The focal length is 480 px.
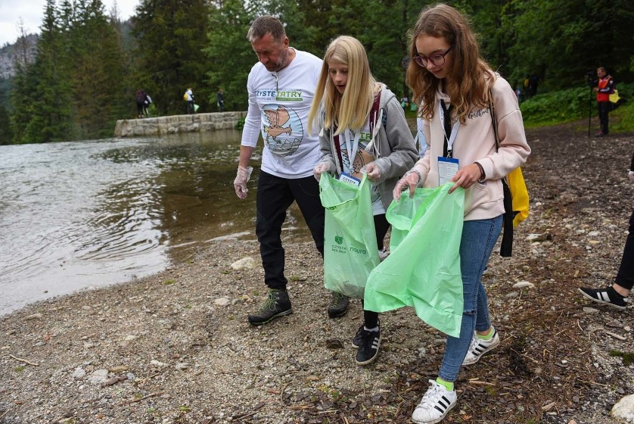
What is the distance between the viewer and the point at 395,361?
9.52 feet

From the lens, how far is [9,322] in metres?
4.20

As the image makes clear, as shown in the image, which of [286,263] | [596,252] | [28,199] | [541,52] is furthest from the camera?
[541,52]

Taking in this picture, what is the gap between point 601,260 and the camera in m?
3.95

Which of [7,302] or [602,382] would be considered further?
[7,302]

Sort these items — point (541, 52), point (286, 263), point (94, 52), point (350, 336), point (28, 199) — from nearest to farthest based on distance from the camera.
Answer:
point (350, 336) < point (286, 263) < point (28, 199) < point (541, 52) < point (94, 52)

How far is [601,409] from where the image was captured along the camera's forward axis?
91.3 inches

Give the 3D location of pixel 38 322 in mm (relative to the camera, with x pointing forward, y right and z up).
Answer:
(4062, -2343, -934)

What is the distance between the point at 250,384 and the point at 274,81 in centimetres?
195

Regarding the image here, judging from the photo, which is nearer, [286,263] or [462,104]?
[462,104]

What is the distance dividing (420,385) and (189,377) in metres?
1.38

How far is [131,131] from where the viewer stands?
2560cm

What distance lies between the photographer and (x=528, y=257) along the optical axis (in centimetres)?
431

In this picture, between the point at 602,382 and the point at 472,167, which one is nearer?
the point at 472,167

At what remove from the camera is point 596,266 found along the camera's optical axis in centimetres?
383

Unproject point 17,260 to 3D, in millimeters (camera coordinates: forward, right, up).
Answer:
(6259, -3885, -624)

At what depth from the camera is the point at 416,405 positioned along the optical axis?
8.17 feet

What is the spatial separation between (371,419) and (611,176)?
6.02 metres

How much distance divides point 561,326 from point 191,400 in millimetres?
2302

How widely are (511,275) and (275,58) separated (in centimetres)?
255

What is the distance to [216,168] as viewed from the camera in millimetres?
12716

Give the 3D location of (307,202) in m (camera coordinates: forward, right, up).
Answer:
(3.40, -0.07, 0.07)

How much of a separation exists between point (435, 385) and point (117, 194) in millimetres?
9153
